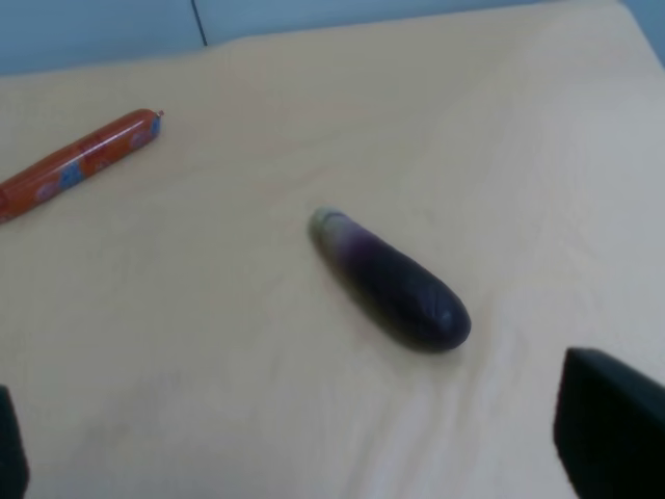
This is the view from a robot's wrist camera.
Q1. To move the view from the sausage over to the eggplant, should the frame pan left or right?
A1. Right

Q2. Which direction, right or left, in the image should the eggplant be carried to place it onto the sausage?
A2. Left

Q3. In pixel coordinates with the origin at the top-left and y increasing downward, which has the larger y value: the sausage or the eggplant?
A3. The eggplant

